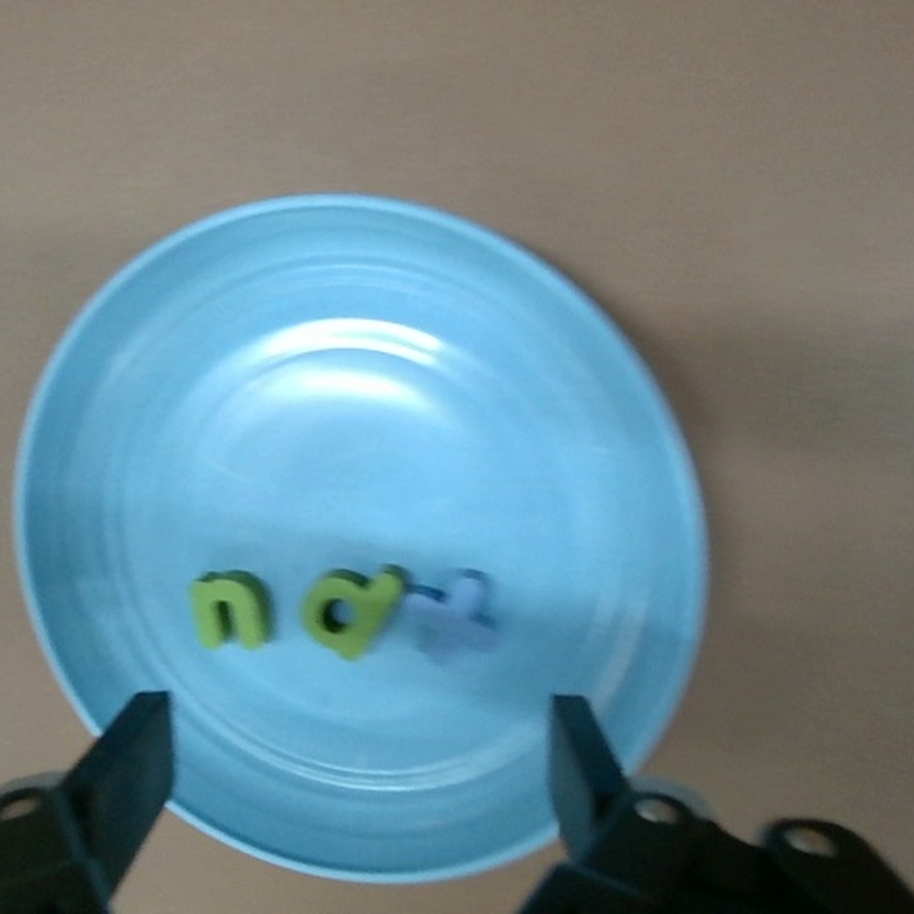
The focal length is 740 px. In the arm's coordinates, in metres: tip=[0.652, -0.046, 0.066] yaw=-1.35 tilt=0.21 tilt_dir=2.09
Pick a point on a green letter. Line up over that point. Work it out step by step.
Green letter: at (347, 608)
Going straight down, the gripper lands at: (415, 636)
Offset right in the image: about -0.021 m
Offset up in the image: about 0.009 m
Image right, in the arm's axes = (cos(yaw), sin(yaw)) = (cos(-1.35), sin(-1.35)) = (0.219, -0.976)
Image up, in the arm's axes = (-sin(yaw), cos(yaw)) = (0.976, 0.219)
Move = offset right * image right + offset up * image up = -0.021 * (0.219, -0.976) + 0.009 * (0.976, 0.219) = (0.004, 0.022) m
Target = tip + move = (0.652, -0.046) + (0.004, 0.022) = (0.656, -0.024) m
Length of the move = sqrt(0.004^2 + 0.022^2) = 0.022 m
Lined up already (within 0.02 m)? 0.022 >= 0.02, so no
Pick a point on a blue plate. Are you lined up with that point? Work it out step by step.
Blue plate: at (317, 385)
Going straight down, the gripper lands at: (415, 636)
Offset right in the image: about -0.028 m
Offset up in the image: about 0.077 m
Image right, in the arm's axes = (cos(yaw), sin(yaw)) = (cos(-1.35), sin(-1.35)) = (0.219, -0.976)
Image up, in the arm's axes = (-sin(yaw), cos(yaw)) = (0.976, 0.219)
Move = offset right * image right + offset up * image up = -0.028 * (0.219, -0.976) + 0.077 * (0.976, 0.219) = (0.069, 0.044) m
Target = tip + move = (0.652, -0.046) + (0.069, 0.044) = (0.721, -0.002) m
Length of the move = sqrt(0.069^2 + 0.044^2) = 0.082 m
Lined up (within 0.02 m)? 0.082 >= 0.02, so no
